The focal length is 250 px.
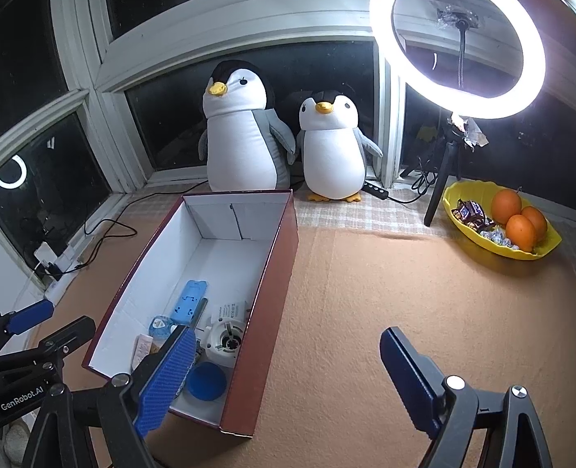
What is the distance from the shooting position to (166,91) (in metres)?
0.528

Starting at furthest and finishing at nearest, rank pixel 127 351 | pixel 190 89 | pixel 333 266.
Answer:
pixel 190 89 → pixel 333 266 → pixel 127 351

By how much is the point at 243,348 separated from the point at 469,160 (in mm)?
613

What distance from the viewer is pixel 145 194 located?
666 mm

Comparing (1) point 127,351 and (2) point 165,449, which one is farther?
(1) point 127,351

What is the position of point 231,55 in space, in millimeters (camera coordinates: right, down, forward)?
(-121, -397, 446)

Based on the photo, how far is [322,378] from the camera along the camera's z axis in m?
0.261

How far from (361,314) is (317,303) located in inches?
2.54

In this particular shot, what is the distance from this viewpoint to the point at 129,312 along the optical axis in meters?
0.280

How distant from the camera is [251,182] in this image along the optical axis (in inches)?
19.07

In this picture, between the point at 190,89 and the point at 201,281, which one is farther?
the point at 190,89

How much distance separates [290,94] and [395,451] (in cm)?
63.2

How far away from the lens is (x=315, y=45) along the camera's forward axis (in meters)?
0.405

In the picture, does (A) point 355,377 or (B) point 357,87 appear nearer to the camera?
(A) point 355,377

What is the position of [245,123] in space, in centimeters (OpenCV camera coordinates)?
(-7.7, -20.5, 43.2)

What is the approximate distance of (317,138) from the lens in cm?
43.7

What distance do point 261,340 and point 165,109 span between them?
2.082 feet

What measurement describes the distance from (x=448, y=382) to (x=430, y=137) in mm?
537

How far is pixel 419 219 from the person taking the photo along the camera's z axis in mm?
445

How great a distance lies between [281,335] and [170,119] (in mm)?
614

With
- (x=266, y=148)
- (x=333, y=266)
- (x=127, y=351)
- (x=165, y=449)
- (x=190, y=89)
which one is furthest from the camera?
(x=190, y=89)

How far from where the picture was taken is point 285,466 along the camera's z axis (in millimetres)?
184

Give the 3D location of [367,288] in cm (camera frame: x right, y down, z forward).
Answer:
(11.5, 7.7, 34.9)
